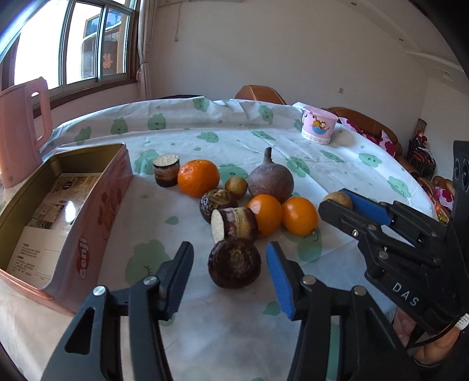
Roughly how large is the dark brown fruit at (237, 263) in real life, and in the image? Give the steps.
Actual size ≈ 3.6 cm
Endpoints: (207, 263), (261, 263)
Size in the image = 261 - 207 = 54 px
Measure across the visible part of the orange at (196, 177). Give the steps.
Actual size ≈ 4.6 cm
Endpoints: (179, 188), (216, 166)
Size in the image = √((216 - 179)² + (188 - 166)²) = 43 px
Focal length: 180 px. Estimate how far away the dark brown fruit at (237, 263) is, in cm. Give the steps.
Depth = focal length · actual size / size in the image = 180 · 3.6 / 54 = 12.0 cm
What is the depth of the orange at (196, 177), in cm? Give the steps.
Depth = focal length · actual size / size in the image = 180 · 4.6 / 43 = 19.3 cm
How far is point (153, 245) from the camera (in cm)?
14.1
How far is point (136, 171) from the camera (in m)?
0.229
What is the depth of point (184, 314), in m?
0.100
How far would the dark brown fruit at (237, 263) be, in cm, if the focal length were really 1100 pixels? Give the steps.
Depth = focal length · actual size / size in the image = 1100 · 3.6 / 54 = 73.3 cm
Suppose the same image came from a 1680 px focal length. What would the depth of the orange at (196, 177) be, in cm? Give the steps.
Depth = focal length · actual size / size in the image = 1680 · 4.6 / 43 = 179.7 cm
